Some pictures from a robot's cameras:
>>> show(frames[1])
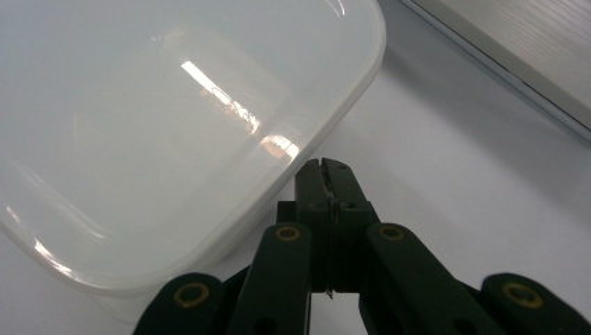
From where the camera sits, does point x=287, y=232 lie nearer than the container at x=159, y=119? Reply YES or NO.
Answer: YES.
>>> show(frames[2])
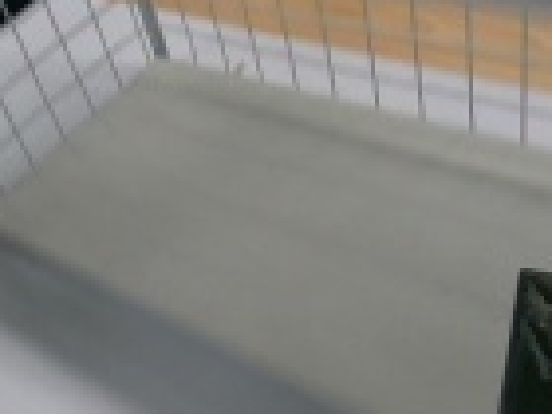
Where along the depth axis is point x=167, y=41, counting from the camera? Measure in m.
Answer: 0.550
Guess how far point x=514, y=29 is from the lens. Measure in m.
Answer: 0.485
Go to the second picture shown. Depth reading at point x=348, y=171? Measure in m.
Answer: 0.409
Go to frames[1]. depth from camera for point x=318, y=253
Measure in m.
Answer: 0.078
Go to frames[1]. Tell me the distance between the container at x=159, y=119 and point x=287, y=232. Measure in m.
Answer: 0.103
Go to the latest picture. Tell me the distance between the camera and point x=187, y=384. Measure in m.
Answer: 0.355
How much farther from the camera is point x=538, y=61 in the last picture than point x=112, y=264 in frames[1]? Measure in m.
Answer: 0.343
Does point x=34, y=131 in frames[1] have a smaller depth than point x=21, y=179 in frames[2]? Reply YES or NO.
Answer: YES.
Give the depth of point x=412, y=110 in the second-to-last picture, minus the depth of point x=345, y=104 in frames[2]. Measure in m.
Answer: -0.287
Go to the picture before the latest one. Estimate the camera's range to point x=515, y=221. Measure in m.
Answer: 0.148
